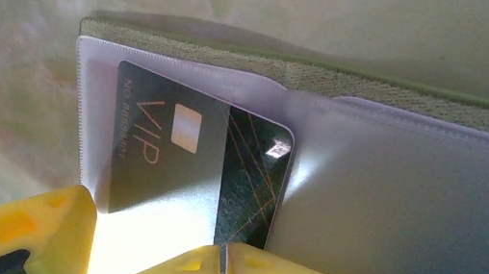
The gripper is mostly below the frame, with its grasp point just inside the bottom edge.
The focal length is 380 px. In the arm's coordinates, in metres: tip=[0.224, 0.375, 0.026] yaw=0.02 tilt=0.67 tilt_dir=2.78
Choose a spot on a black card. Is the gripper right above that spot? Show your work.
Black card: pixel (182, 141)
Spot straight below the gripper: (240, 248)
Gap right in the picture ≈ -0.017 m
Gap up in the picture ≈ 0.027 m
Picture right, in the arm's axes = (cos(yaw), sin(yaw)) = (cos(0.02), sin(0.02)) = (1.000, 0.020)
Picture up, in the arm's axes = (-sin(yaw), cos(yaw)) = (-0.020, 1.000)
Move = gap right × picture right + gap up × picture up = -0.017 × (1.000, 0.020) + 0.027 × (-0.020, 1.000) = (-0.018, 0.027) m
New position = tip + move = (0.224, 0.375) + (-0.018, 0.027) = (0.206, 0.402) m
Length of the move = √((-0.018)² + 0.027²) = 0.032 m
Lined up (within 0.02 m)? 0.032 ≥ 0.02, so no
